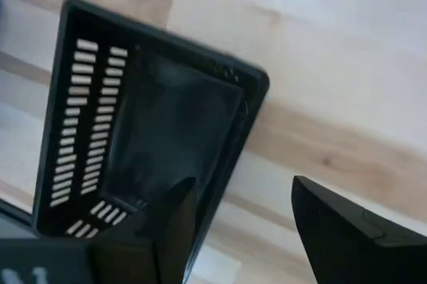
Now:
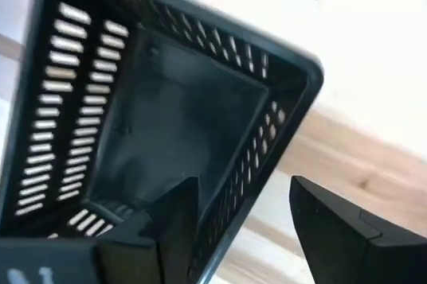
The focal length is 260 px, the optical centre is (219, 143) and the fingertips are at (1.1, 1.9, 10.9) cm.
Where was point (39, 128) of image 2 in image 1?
[64, 135]
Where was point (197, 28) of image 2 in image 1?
[176, 49]
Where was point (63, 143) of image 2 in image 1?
[83, 146]
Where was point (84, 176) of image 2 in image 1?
[99, 173]
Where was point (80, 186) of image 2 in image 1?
[97, 182]
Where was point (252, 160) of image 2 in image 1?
[230, 149]
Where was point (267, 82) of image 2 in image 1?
[240, 85]
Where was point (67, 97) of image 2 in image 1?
[84, 109]
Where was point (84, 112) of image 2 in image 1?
[98, 120]
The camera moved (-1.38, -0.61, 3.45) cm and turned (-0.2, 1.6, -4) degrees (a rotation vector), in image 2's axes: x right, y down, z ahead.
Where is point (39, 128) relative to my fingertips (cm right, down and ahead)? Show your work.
Same point in image 1: (64, 135)
Lens distortion: small
With the camera's turn undone = (64, 135) rotated by (0.2, -1.6, 4) degrees = (55, 123)
Parallax in x = 55 − 39 = 16 px
Pixels from centre = 55 − 219 = -164 px
Depth = (focal length × move right − pixels from centre × move ahead) ÷ parallax = (260 × (-1.38) − (-164) × 3.45) ÷ 16 = (-358.8 − (-565.8)) ÷ 16 = 207 ÷ 16 = 12.9 cm
Right of the camera ≈ -9.1 cm
Down from the camera ≈ -0.7 cm
Offset = (right, down, depth) − fingertips = (-9.1, -0.7, 12.9) − (1.1, 1.9, 10.9) = (-10.2, -2.6, 2.0) cm
Between the fingers? no
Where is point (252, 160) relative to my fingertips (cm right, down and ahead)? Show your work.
Same point in image 1: (230, 149)
Lens distortion: small
With the camera's turn undone = (230, 149) rotated by (0.2, -1.6, 4) degrees = (222, 149)
Parallax in x = 222 − 252 = -30 px
Pixels from centre = 222 − 219 = 3 px
Depth = (focal length × move right − pixels from centre × move ahead) ÷ parallax = (260 × (-1.38) − 3 × 3.45) ÷ (-30) = (-358.8 − 10.35) ÷ (-30) = -369.15 ÷ (-30) = 12.3 cm
Right of the camera = (x − centre x) × depth ÷ focal length = (252 − 219) × 12.3 ÷ 260 = 1.6 cm
Down from the camera = (y − centre y) × depth ÷ focal length = (160 − 143) × 12.3 ÷ 260 = 0.8 cm
Offset = (right, down, depth) − fingertips = (1.6, 0.8, 12.3) − (1.1, 1.9, 10.9) = (0.5, -1.1, 1.4) cm
Between the fingers? no
